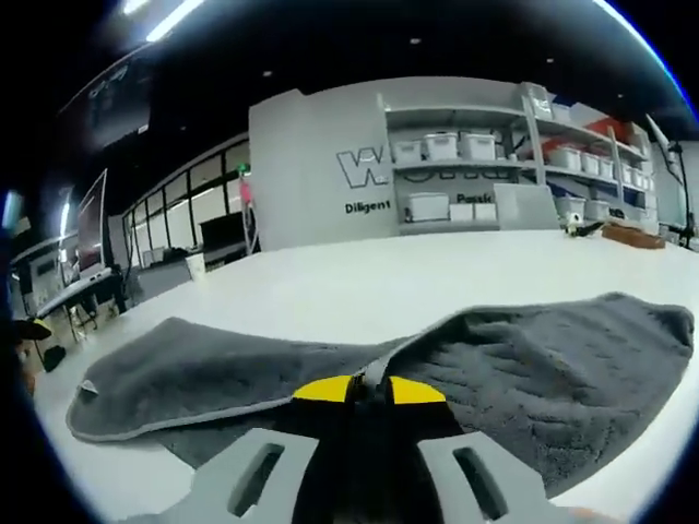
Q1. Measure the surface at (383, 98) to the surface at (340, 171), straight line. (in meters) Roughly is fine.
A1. 1.09 meters

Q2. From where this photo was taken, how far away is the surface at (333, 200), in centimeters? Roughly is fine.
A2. 261 centimeters

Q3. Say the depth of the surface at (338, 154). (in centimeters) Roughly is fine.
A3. 245 centimeters

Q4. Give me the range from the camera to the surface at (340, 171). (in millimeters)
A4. 2507 millimeters

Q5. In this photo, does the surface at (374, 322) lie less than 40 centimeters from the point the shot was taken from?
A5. Yes

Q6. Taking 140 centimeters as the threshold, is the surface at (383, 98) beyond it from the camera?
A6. Yes

